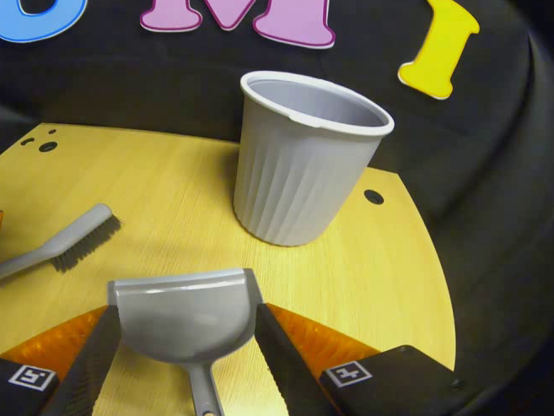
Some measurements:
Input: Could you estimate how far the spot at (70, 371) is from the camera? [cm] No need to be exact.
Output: 6 cm
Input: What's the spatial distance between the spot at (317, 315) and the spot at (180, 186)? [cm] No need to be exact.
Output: 33 cm
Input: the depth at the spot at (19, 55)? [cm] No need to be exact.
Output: 27 cm
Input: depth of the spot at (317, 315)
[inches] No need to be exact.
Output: 13 in
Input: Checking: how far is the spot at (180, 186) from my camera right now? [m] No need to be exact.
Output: 0.45 m
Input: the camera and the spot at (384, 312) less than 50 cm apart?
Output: yes
